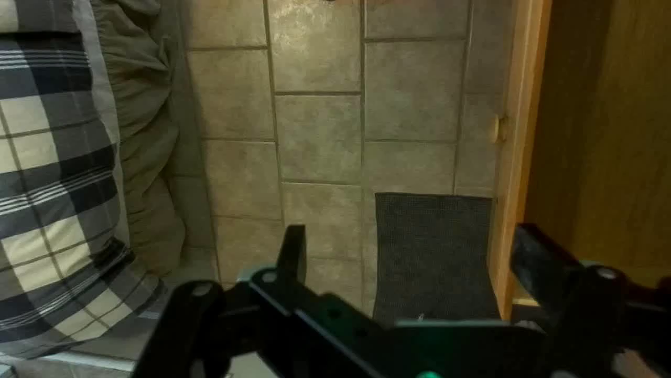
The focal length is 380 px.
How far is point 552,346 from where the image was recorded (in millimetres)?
78

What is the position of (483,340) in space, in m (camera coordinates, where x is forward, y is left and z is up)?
(0.091, -0.035, -0.035)

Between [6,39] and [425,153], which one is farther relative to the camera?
[425,153]

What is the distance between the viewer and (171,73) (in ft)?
4.71

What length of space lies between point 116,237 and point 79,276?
7.58 inches

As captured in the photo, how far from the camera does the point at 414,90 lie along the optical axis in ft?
4.06

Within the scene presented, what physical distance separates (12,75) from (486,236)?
4.708 ft

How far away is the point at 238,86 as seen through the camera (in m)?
1.40

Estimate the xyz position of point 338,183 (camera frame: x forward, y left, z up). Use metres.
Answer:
(1.439, -0.005, 0.030)

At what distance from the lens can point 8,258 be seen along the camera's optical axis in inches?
37.60

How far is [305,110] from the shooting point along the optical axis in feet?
4.49

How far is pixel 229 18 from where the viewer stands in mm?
1311

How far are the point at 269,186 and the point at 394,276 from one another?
0.61 m

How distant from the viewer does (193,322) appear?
0.314ft

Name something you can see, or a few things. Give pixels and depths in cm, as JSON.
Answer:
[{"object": "drawer", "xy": [524, 132], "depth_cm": 45.7}]

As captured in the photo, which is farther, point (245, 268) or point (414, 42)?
point (245, 268)

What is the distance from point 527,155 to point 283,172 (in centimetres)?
110.8

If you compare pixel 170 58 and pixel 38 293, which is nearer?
pixel 38 293
